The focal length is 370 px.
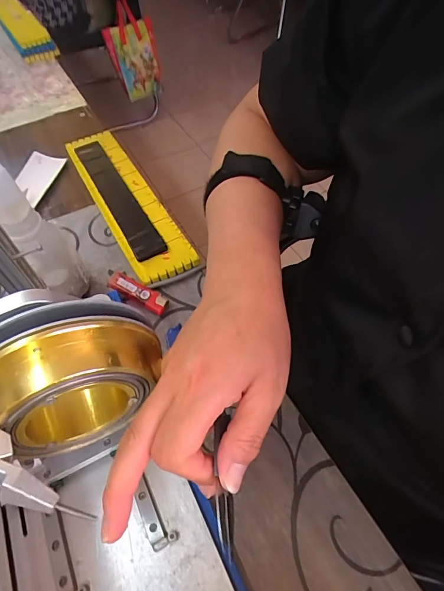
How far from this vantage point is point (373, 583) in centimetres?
28.8

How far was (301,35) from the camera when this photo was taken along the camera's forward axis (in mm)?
286

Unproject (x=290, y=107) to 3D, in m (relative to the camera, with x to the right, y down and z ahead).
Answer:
(0.058, -0.160, 0.314)

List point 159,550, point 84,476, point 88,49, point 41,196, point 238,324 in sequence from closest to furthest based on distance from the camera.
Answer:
point 238,324
point 159,550
point 84,476
point 41,196
point 88,49

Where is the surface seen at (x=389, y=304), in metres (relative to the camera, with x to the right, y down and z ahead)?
(0.104, 0.006, 0.227)

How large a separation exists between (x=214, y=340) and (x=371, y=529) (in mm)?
234

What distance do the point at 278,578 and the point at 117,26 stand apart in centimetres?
191.1

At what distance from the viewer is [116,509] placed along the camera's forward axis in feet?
0.644

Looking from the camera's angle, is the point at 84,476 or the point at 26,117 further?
the point at 26,117

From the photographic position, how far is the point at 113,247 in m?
0.506

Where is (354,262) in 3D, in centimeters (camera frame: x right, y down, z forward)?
(9.0, -2.2, 24.9)

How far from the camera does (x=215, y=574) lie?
278 millimetres

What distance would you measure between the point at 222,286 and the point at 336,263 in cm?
8.7

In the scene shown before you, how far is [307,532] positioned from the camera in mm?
309

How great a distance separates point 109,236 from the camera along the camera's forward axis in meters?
0.517

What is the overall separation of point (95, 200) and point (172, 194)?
101.4 centimetres

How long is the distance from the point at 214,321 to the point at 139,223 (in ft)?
1.011

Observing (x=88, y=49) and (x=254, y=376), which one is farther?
(x=88, y=49)

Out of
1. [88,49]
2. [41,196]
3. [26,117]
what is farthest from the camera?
[88,49]

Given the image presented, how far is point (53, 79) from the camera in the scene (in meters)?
0.779

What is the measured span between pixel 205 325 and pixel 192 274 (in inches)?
9.85

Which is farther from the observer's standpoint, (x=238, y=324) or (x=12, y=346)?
(x=238, y=324)

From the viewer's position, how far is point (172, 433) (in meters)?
0.195
